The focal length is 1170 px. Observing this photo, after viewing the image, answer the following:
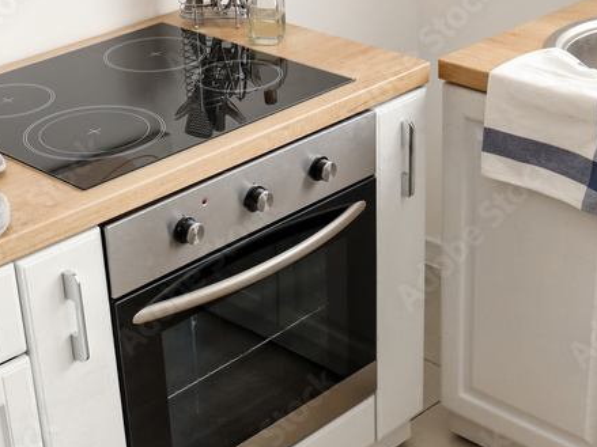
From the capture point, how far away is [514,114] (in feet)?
6.60

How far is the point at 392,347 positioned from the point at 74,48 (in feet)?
2.78

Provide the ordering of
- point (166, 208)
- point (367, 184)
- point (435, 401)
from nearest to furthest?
point (166, 208), point (367, 184), point (435, 401)

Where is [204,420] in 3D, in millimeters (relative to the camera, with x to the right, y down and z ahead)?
(-157, 331, 1963)

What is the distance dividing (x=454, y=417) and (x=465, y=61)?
84 centimetres

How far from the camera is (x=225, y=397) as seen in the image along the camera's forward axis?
198cm

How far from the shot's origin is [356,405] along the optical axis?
2280 mm

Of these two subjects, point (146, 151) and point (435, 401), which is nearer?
point (146, 151)

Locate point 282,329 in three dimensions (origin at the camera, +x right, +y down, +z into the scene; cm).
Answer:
(-3, 19, 205)

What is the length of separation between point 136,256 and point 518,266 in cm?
80

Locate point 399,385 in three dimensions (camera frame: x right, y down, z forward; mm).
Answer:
(205, 329, 2373)

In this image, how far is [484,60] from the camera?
2111 mm

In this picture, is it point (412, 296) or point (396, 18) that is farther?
point (396, 18)

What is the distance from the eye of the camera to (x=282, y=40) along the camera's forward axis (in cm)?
226

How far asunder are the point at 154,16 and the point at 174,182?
2.54 ft

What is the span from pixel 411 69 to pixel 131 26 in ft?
2.02

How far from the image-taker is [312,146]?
1.95 metres

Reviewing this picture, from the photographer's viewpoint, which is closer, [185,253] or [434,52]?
[185,253]

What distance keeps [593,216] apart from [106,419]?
89 cm

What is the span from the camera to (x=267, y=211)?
6.26 feet

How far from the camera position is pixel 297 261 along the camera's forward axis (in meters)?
2.01

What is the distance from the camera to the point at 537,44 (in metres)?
2.21

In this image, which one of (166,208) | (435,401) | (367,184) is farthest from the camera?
(435,401)
